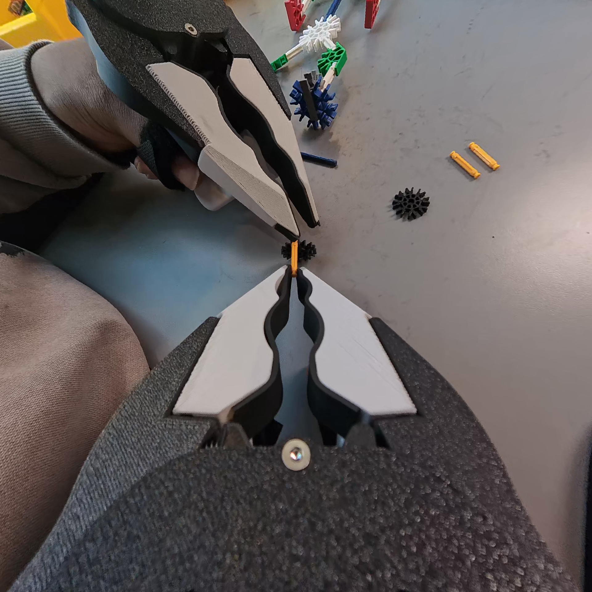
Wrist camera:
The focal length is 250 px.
The spot at (412,238) lies at roughly 16.2 cm from the camera.
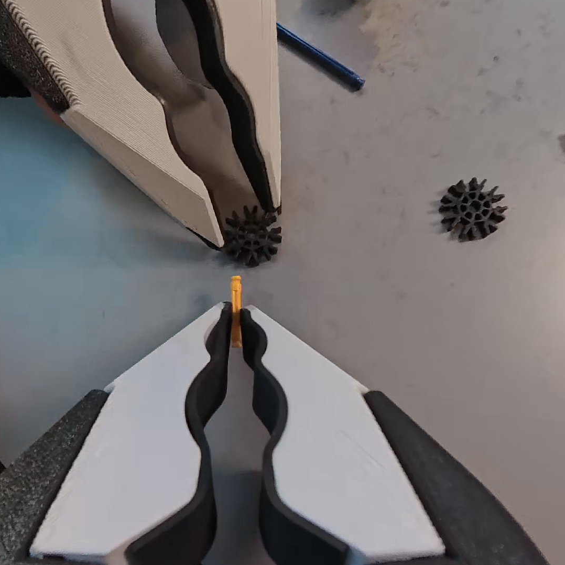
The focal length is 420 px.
The spot at (76,288) lies at roughly 16.1 cm from the camera.
